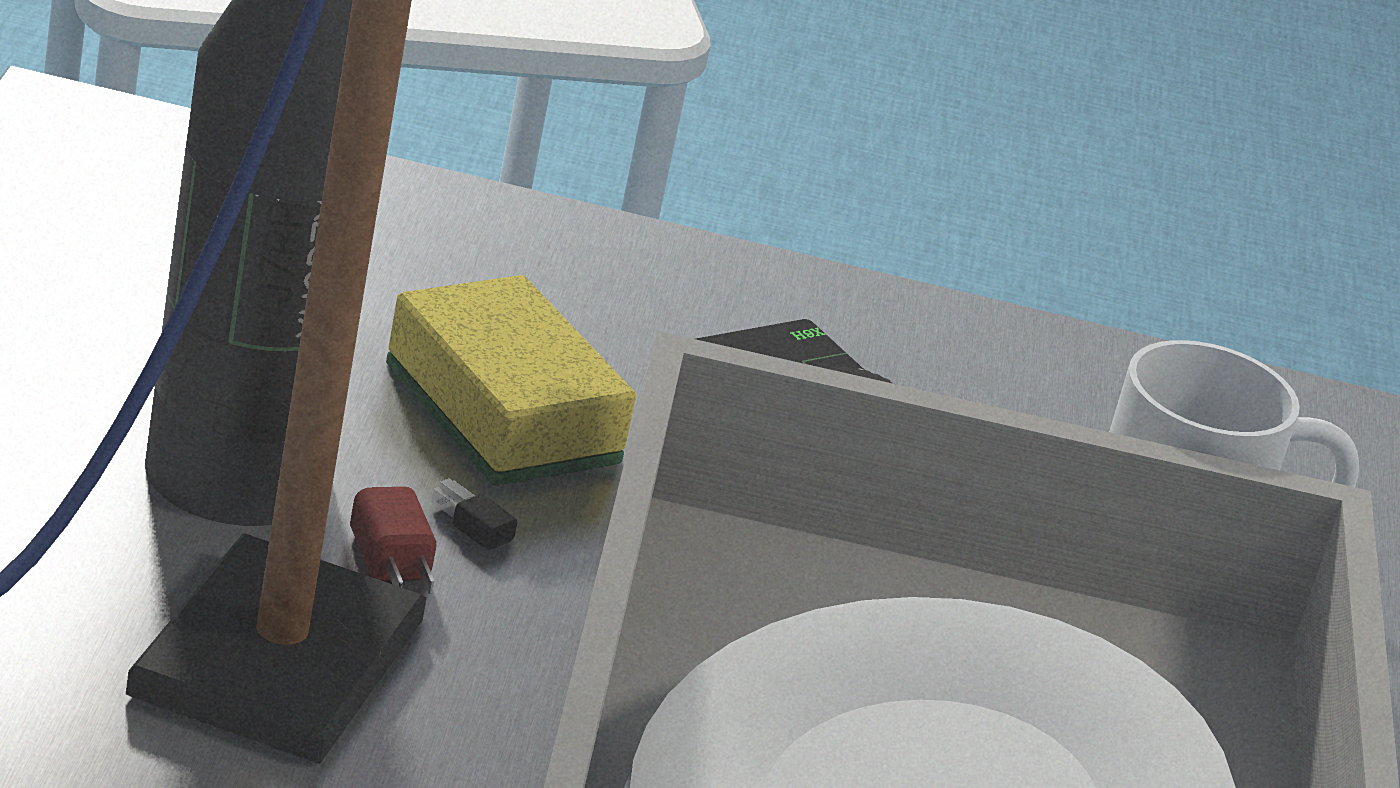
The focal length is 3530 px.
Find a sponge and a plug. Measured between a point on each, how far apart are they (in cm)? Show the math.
Sponge: at (510, 379), depth ≈ 146.9 cm
Plug: at (475, 514), depth ≈ 142.4 cm
Difference in the image plane ≈ 5.6 cm
Depth difference = 146.9 − 142.4 = 4.5 cm
Distance = √(difference in the image plane² + depth difference²) = √(5.6² + 4.5²) = 7.2 cm
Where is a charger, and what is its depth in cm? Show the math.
Pixel: (394, 535)
Edge pixels: (374, 487), (412, 580)
Apparent size = √((412 − 374)² + (580 − 487)²) = 100 px
Actual size ≈ 4.1 cm
Distance = focal length × actual size / apparent size = 3530 × 4.1 / 100 = 144.7 cm
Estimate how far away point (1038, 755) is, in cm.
129.8
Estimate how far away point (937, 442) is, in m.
1.446
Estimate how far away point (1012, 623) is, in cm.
134.2
